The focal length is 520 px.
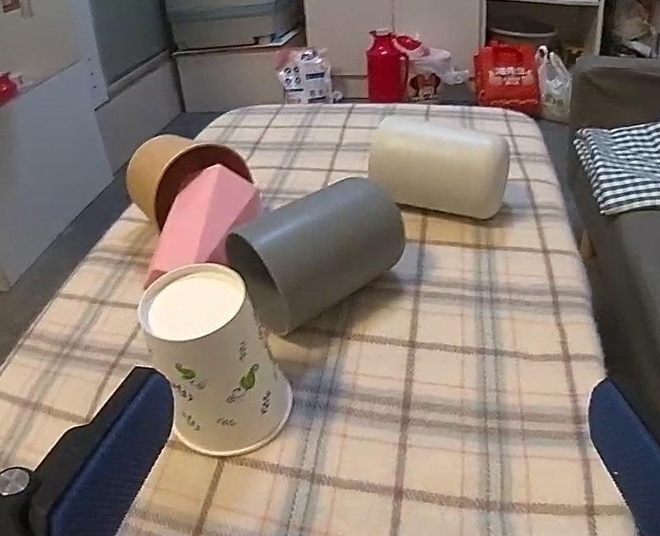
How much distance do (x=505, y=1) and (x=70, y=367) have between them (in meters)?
2.09

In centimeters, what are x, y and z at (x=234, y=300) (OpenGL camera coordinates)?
(-4.4, -1.5, -23.4)

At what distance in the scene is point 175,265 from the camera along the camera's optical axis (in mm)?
316

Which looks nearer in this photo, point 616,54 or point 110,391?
point 110,391

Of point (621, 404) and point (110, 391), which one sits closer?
point (621, 404)

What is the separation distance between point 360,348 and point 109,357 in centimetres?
16.6

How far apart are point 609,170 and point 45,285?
53.62 inches

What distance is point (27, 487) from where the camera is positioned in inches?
2.74

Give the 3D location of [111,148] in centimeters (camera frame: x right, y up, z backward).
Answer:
(-79.5, 41.4, -170.3)

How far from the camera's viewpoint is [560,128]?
171.9 cm

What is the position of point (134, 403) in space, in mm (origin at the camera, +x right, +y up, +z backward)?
(-40, -27, -96)

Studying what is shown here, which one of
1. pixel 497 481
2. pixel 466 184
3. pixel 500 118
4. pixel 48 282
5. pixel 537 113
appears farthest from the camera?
pixel 537 113

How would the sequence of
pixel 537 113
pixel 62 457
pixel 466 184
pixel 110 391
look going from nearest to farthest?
pixel 62 457, pixel 110 391, pixel 466 184, pixel 537 113

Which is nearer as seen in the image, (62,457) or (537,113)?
(62,457)

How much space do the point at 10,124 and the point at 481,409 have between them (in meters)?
1.40

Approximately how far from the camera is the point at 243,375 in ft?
0.78

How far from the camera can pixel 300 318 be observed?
0.989 feet

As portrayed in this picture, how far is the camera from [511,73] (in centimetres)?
169.7

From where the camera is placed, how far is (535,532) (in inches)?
7.95

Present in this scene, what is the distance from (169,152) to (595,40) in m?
2.01

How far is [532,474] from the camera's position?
226mm

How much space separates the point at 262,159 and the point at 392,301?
25.5cm

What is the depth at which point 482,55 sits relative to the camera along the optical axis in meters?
1.75
